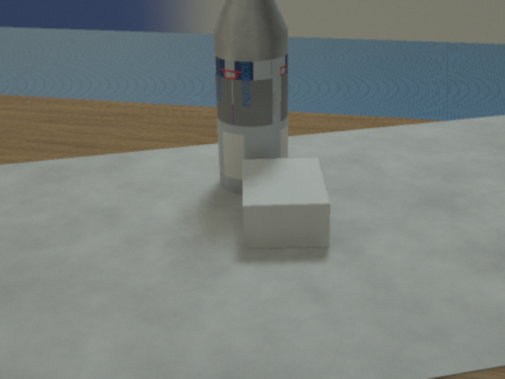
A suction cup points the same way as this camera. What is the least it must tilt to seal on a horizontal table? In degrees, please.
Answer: 65
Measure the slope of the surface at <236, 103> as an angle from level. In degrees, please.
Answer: 90
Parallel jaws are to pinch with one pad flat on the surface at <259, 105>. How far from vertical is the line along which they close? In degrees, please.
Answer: 90
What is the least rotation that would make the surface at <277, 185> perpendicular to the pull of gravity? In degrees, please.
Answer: 0
